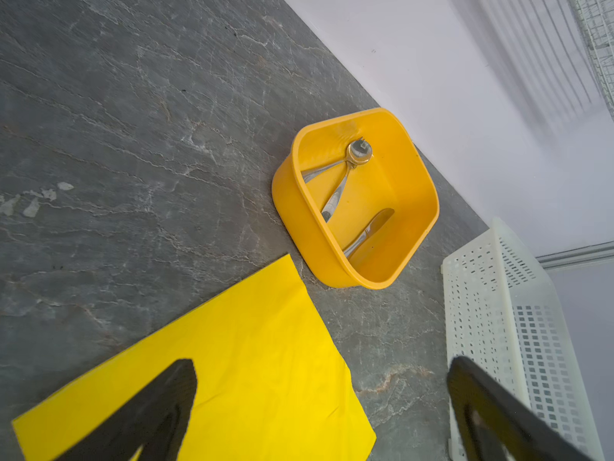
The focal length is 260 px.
point 534,177 vs point 460,27 farther: Point 534,177.
sensor-to-point 274,52 distance: 14.0 inches.
point 428,228 z-depth: 12.9 inches.
point 573,288 depth value: 27.9 inches.
point 255,430 depth from viewpoint: 8.0 inches.
point 576,217 camera range: 25.3 inches.
